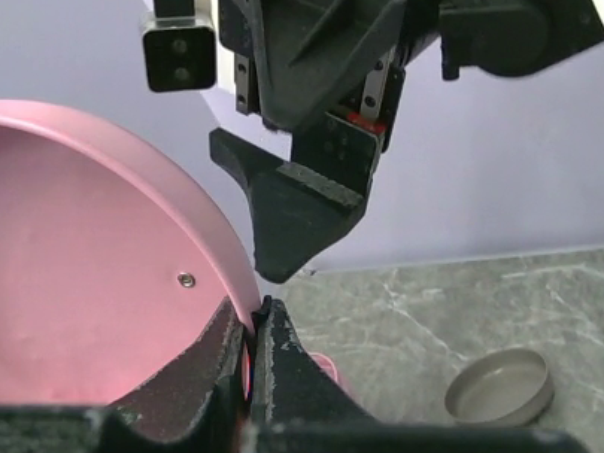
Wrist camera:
1. Would you say the surface at (178, 152) lies more than 0.4 metres from where the camera is? Write 1 for yes and 0 for no.
1
2. Looking from the camera, how much further away is the surface at (518, 312) than the surface at (451, 40)? Round it.
0.39 metres
3. How much distance separates the camera from the surface at (554, 178)? Round it.
0.75 metres
